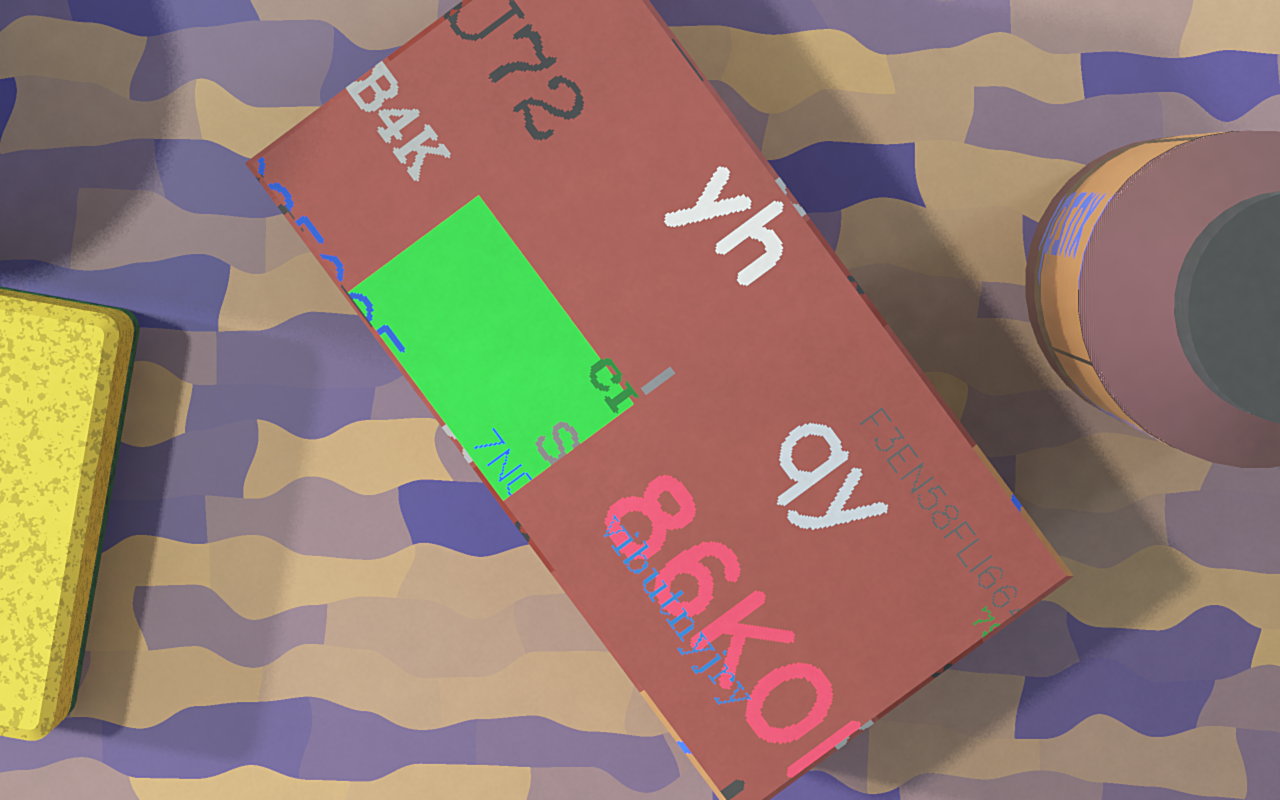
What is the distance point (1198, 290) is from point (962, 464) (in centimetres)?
6.2

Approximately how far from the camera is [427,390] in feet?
1.78

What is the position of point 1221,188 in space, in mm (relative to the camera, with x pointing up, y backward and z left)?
(28, -514, -77)

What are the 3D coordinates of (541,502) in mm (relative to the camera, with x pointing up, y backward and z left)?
(-14, -544, 14)

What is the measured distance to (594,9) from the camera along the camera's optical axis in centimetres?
54.0

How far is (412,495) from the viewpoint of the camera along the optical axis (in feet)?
2.03

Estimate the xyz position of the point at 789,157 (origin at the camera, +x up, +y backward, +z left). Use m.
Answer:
(0.039, -0.616, -0.024)

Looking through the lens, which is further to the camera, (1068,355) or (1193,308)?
(1068,355)

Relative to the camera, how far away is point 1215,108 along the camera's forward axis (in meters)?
0.61

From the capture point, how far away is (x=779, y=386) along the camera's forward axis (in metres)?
0.54

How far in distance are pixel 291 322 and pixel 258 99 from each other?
36 millimetres

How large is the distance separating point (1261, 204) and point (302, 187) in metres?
0.14

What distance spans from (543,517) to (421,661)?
3.27 inches

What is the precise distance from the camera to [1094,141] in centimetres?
61.5

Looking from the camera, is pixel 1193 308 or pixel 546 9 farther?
pixel 546 9

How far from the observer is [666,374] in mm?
543

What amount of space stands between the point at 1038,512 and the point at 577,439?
0.346 ft

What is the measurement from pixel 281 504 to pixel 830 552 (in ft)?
0.37

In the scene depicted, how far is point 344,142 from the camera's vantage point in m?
0.54

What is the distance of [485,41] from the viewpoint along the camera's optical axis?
54.0 cm
